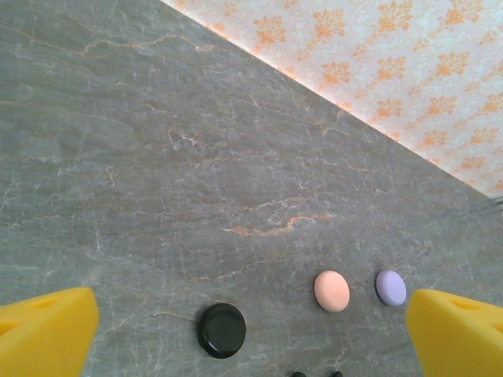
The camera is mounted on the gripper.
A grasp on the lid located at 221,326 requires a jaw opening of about 4.8 cm.
